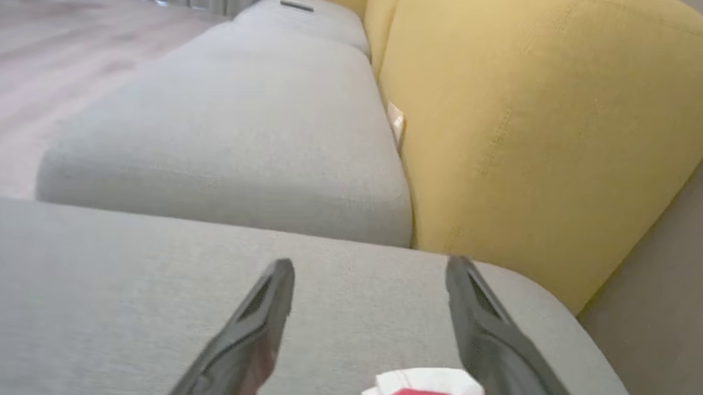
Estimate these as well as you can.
range to the spot at (645, 83) - 16 inches.
the spot at (478, 353) camera distance - 3 inches.
the spot at (454, 154) distance from lens - 22 inches.
the spot at (348, 189) camera range - 23 inches.
farther object (the spot at (80, 98) | the spot at (527, 387)) - The spot at (80, 98).
